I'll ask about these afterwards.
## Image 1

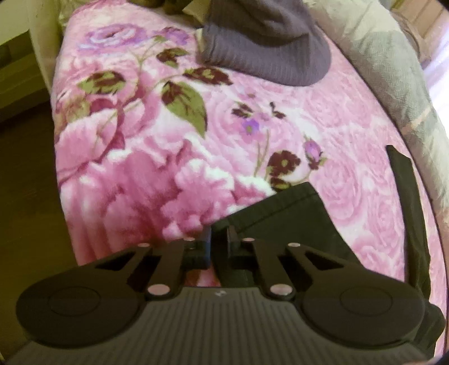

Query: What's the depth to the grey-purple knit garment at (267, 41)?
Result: 28.0 cm
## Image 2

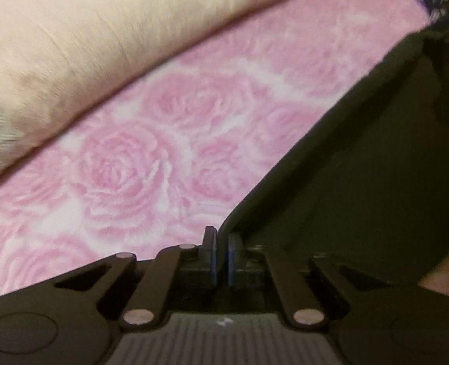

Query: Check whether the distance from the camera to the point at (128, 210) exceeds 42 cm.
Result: No
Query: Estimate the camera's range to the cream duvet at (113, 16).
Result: 27.4 cm
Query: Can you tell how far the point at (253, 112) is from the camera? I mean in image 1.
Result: 24.0 cm
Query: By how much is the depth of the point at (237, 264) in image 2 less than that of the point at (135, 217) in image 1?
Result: 4.8 cm
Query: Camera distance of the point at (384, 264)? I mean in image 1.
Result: 21.9 cm
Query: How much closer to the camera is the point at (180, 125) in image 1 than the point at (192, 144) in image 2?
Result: 7.0 cm
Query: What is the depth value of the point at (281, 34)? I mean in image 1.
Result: 26.1 cm
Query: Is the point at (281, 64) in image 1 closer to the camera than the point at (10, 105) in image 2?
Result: No
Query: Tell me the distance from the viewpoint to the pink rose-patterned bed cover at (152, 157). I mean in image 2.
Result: 26.3 cm
